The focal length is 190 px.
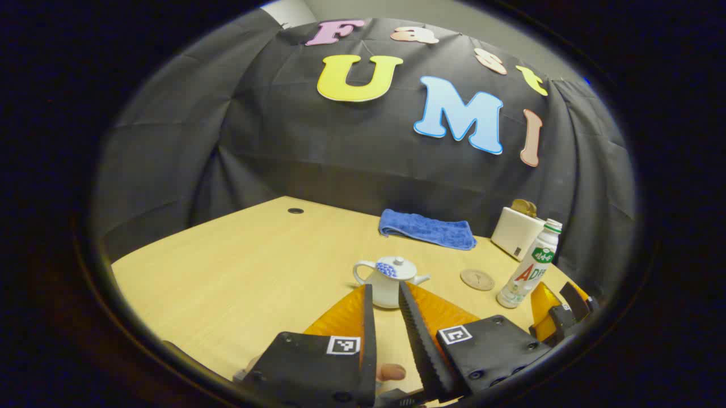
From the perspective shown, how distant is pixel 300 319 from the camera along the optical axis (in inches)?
7.38

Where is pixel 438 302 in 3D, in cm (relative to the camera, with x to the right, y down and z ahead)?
(5.2, 7.6, 10.1)

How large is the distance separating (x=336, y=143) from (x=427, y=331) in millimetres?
697

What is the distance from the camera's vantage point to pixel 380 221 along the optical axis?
0.63m

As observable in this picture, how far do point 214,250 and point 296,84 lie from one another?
788 millimetres

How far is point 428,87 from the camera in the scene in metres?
0.55

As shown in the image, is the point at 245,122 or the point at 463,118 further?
the point at 245,122

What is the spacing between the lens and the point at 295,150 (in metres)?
0.67

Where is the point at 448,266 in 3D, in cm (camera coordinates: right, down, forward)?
(21.2, 17.2, 38.9)

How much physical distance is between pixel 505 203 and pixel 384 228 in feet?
1.79

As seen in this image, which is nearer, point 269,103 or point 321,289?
point 321,289

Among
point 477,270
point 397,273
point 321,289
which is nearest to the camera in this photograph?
point 397,273

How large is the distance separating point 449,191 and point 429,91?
0.48 meters

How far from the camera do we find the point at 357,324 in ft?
0.26

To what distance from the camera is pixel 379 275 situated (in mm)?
234

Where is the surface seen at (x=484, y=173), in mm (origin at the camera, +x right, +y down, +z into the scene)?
(480, -148, 584)

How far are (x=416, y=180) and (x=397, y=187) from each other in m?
0.08

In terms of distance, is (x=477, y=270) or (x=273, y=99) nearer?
(x=477, y=270)

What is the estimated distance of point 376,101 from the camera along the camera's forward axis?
1.947 feet

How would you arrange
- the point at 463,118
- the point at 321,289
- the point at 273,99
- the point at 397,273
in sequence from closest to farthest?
the point at 397,273
the point at 321,289
the point at 463,118
the point at 273,99

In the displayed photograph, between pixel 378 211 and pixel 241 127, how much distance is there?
30.57 inches

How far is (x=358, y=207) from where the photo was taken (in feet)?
2.45

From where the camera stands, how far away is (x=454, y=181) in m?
0.62
